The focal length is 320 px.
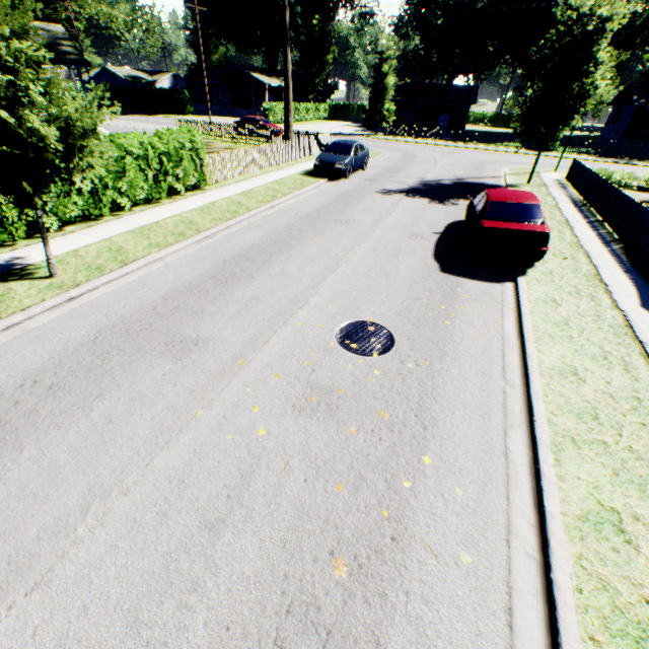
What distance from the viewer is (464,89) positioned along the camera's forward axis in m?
45.2

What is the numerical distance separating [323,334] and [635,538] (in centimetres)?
481

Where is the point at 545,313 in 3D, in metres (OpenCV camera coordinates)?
(4.81, -0.23, 7.08)

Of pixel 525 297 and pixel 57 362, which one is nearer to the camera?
pixel 57 362

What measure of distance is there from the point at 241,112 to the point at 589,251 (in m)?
58.1

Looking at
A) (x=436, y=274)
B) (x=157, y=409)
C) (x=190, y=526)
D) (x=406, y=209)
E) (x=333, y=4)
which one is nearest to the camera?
(x=190, y=526)

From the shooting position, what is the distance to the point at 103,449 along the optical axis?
406 centimetres

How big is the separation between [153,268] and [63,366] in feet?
11.9

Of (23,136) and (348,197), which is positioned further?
(348,197)

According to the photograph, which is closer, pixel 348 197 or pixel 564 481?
pixel 564 481

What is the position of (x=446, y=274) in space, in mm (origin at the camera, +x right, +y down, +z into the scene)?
(3274, -1345, 8695)

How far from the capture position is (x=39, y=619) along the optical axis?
2.77m

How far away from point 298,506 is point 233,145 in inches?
1133

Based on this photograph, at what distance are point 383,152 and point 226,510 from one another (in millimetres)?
29221

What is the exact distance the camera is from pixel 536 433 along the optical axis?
4.48 metres

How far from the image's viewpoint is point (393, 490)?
3838 mm

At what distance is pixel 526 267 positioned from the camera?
9078mm

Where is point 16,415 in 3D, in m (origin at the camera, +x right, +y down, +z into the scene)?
(-4.19, 1.23, 4.41)

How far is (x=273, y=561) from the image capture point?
3.19 m

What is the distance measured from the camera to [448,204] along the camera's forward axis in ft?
47.9

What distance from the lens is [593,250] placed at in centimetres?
1041

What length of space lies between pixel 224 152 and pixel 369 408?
49.4 feet

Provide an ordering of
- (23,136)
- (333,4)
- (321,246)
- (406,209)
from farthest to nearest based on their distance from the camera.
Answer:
(333,4)
(406,209)
(321,246)
(23,136)
